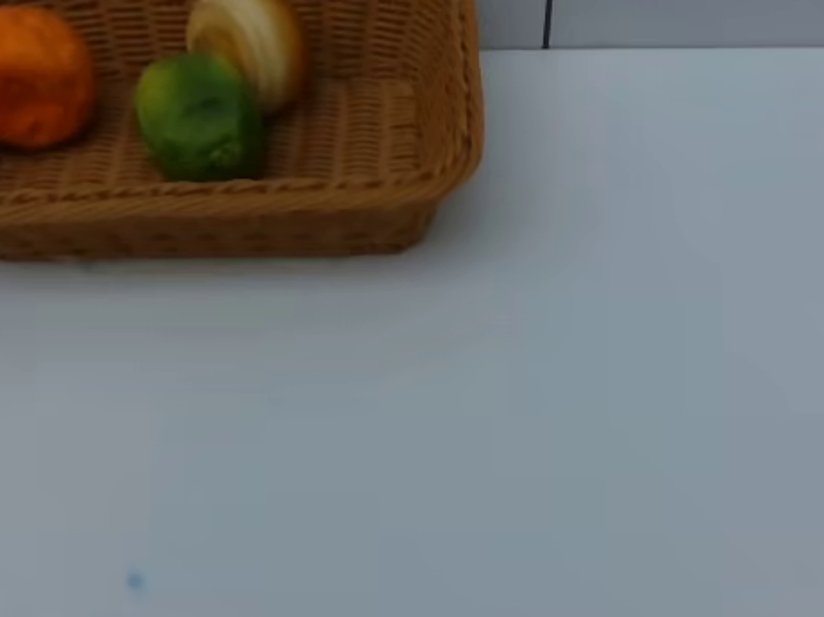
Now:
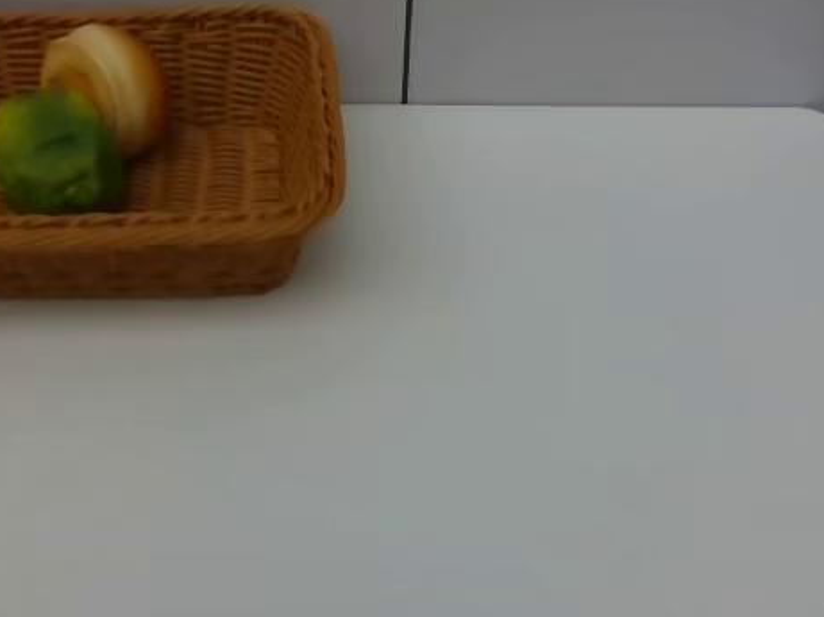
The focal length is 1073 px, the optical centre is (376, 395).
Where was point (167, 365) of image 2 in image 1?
[305, 326]
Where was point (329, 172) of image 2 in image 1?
[467, 133]
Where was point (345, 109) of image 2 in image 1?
[484, 60]
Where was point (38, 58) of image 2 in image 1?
[183, 15]
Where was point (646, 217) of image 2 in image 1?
[799, 170]
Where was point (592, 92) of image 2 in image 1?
[746, 33]
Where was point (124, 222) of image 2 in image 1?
[266, 189]
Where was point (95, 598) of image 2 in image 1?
[238, 554]
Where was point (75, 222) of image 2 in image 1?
[220, 189]
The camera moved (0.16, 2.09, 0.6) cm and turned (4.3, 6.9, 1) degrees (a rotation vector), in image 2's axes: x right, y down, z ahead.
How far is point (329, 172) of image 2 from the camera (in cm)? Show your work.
Match in image 1: (467, 133)
Lens distortion: small
Without the rotation = (467, 133) rotated by (-4.3, -6.9, -1) degrees = (333, 217)
Disparity in y = 217 - 172 = 45 px
Pixels from centre = 217 - 395 = -178 px
Depth = (focal length * move down - pixels from centre * move ahead) / disparity = (1073 * 2.09 - (-178) * 0.6) / 45 = (2242.57 - (-106.8)) / 45 = 2349.37 / 45 = 52.2 cm
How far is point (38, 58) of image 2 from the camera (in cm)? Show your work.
Match in image 1: (183, 15)
Lens distortion: small
Without the rotation = (183, 15) rotated by (-4.3, -6.9, -1) degrees = (46, 98)
Disparity in y = 98 - 58 = 40 px
Pixels from centre = 98 - 395 = -297 px
Depth = (focal length * move down - pixels from centre * move ahead) / disparity = (1073 * 2.09 - (-297) * 0.6) / 40 = (2242.57 - (-178.2)) / 40 = 2420.77 / 40 = 60.5 cm
